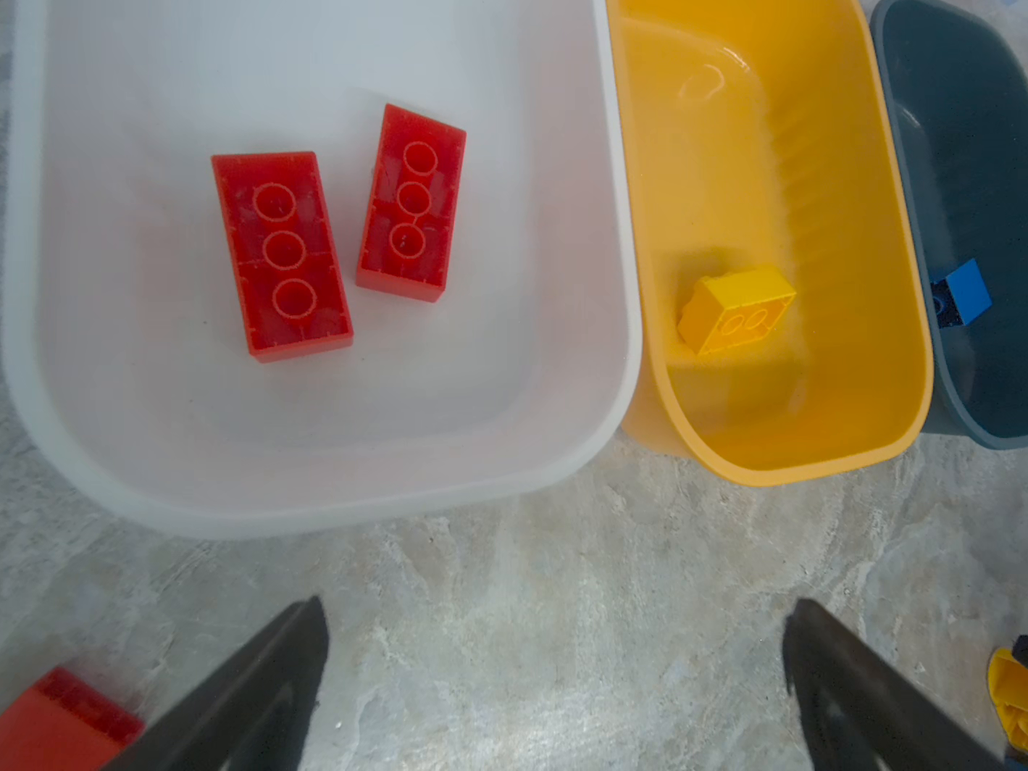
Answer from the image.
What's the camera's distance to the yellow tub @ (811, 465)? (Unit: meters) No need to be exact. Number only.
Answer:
0.19
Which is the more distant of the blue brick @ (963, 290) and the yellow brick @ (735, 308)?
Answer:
blue brick
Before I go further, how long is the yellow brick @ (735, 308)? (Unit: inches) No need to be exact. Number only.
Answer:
2
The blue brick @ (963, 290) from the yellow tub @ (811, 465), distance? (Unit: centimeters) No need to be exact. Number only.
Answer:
22
